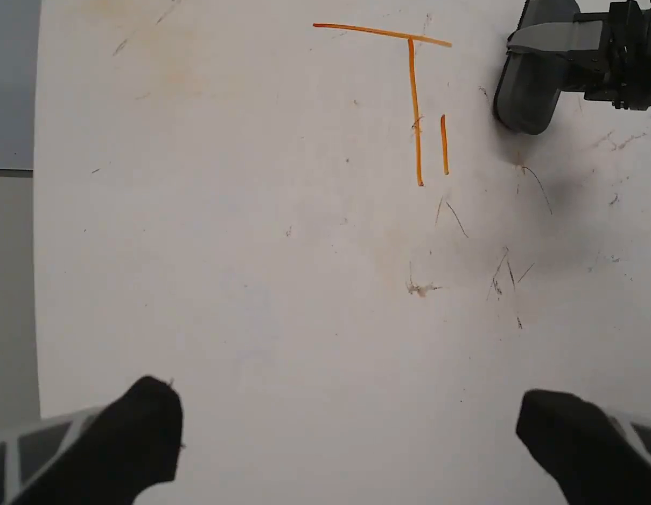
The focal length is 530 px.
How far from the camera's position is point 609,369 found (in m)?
0.541

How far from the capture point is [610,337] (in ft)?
1.766

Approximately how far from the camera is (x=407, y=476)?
418 mm

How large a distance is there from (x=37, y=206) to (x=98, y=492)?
248 millimetres

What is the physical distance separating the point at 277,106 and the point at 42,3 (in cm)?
15.1

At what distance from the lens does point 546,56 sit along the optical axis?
1.325 feet

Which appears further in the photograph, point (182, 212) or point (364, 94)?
point (364, 94)

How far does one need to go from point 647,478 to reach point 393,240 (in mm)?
334

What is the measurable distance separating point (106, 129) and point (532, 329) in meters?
0.395

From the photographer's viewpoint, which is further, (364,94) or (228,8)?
(364,94)

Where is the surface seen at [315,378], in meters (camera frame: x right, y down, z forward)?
(-0.008, 0.090, 0.374)

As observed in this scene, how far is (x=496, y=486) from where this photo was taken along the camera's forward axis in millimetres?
468

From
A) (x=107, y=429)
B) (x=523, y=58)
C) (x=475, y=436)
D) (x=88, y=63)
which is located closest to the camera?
(x=107, y=429)

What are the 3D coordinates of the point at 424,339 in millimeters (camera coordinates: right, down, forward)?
(80, 71, 419)

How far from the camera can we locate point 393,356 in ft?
1.329

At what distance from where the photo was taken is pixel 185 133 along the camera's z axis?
0.323 m

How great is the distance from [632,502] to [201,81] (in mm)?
318

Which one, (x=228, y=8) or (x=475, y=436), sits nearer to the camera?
(x=228, y=8)

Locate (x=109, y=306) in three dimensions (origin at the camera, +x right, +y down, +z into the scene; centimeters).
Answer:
(-12.7, 3.1, 30.6)

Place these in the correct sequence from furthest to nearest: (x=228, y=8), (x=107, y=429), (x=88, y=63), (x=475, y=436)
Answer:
(x=475, y=436), (x=228, y=8), (x=88, y=63), (x=107, y=429)

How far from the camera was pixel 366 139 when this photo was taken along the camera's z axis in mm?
385

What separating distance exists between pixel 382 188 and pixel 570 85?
199 mm

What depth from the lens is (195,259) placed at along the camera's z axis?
0.329 metres
